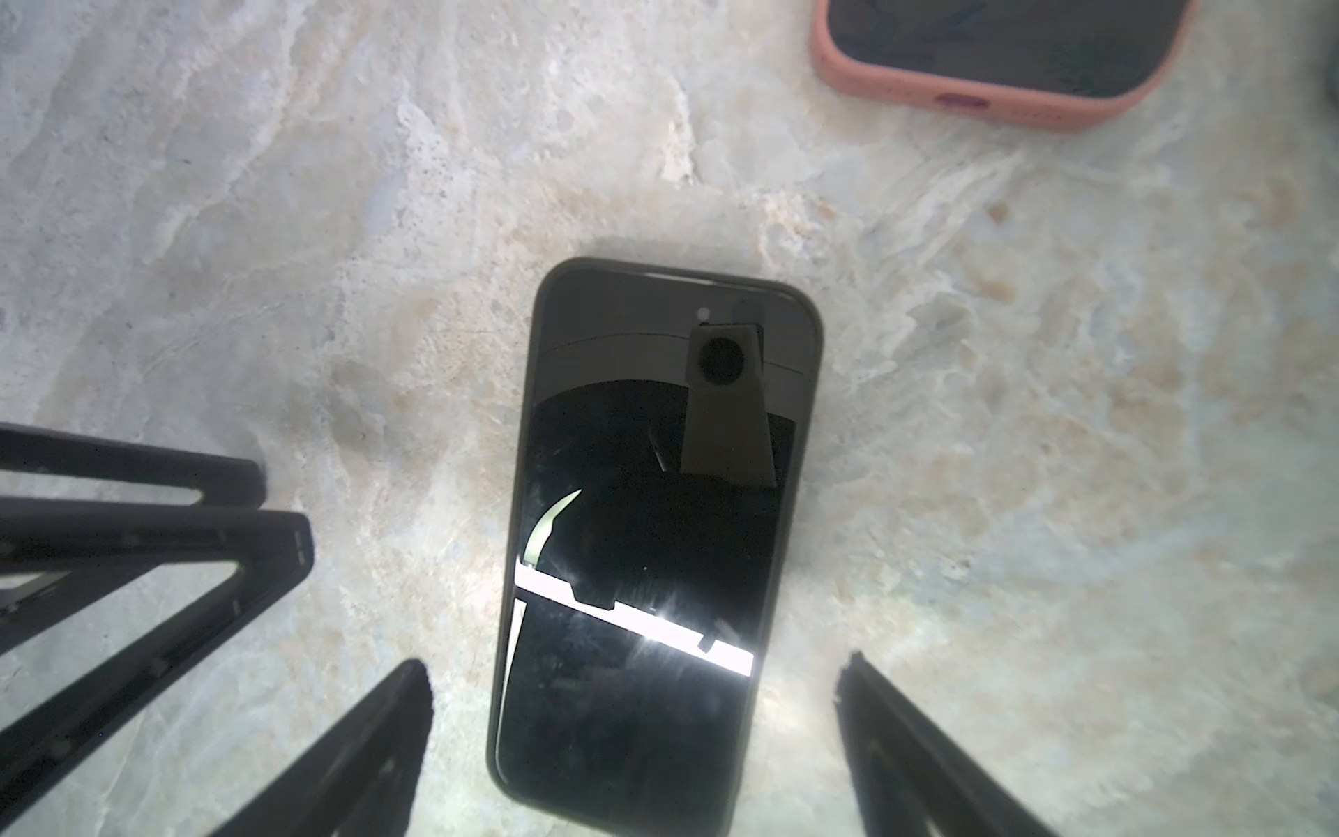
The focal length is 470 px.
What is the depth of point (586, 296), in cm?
12.0
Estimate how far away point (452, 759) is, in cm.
15.4
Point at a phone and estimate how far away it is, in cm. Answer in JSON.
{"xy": [671, 373], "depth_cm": 11.9}
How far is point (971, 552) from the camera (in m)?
0.12
